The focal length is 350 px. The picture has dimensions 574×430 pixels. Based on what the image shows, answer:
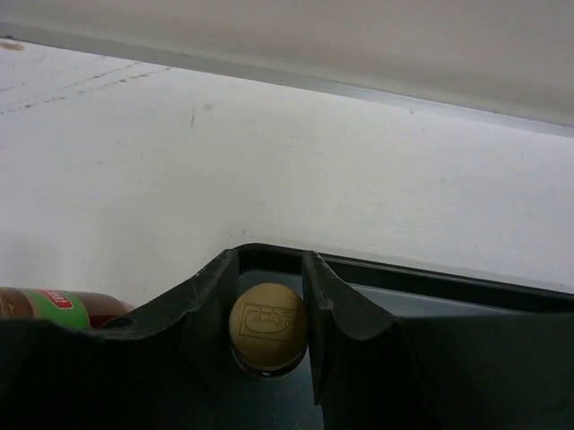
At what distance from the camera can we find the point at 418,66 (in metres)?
0.353

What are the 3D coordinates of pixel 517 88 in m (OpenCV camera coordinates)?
(0.237, -0.132, 0.345)

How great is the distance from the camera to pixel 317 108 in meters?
0.365

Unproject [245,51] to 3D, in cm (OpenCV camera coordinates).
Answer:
(-3.9, -18.8, 38.7)

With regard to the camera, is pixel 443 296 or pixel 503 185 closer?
pixel 443 296

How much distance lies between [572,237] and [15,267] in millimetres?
495

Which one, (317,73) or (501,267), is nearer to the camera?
(501,267)

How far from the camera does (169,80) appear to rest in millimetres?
377

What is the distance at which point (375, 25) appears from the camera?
1.063 ft

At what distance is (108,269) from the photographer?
0.976 feet

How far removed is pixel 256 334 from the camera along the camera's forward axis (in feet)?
0.355

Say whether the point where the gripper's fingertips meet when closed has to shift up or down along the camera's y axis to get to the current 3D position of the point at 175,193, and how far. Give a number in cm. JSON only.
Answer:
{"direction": "up", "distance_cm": 4.1}

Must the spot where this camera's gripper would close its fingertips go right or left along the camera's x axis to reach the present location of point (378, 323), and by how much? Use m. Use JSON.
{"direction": "right", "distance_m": 0.025}

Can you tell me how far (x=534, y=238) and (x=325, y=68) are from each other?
268 mm

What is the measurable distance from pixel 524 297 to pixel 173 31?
425 mm

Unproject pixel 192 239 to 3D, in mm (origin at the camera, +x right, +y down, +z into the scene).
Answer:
(-78, 17, 309)

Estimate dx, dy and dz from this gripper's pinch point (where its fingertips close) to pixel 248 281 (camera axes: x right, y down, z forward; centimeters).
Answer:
(-2.2, 3.5, 14.4)

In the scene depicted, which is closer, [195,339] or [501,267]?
[195,339]

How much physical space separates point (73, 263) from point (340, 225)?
0.773 ft

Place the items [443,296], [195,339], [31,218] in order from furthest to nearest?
[31,218], [443,296], [195,339]

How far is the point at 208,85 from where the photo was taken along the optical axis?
0.374 m

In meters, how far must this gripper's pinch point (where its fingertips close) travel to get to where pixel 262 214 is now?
0.171

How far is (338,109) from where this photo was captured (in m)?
0.365

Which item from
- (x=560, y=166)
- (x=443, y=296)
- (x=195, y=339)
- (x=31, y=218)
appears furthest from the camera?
(x=560, y=166)

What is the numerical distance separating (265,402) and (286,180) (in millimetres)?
190

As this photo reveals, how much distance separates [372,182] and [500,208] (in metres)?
0.121

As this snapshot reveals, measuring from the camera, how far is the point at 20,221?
313mm
